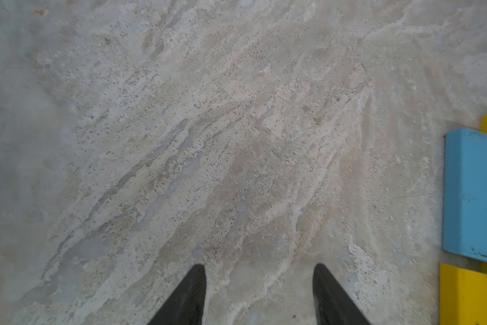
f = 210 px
### Lining up with the yellow block at (471, 310) — what's the left/right and up/down move for the gripper, in cm?
In the wrist camera view, aligning the jaws with the yellow block at (471, 310) takes a move of 13.3 centimeters right and 5.5 centimeters down.

### Distance of the yellow block at (471, 310) from the lens, in cm?
The range from the camera to the yellow block at (471, 310) is 13.3 centimeters.

### Give the straight-line distance between the light blue block at (471, 197) and the tool tip. Give it in cm.
Measured at the fingertips, my distance to the light blue block at (471, 197) is 16.1 centimeters.

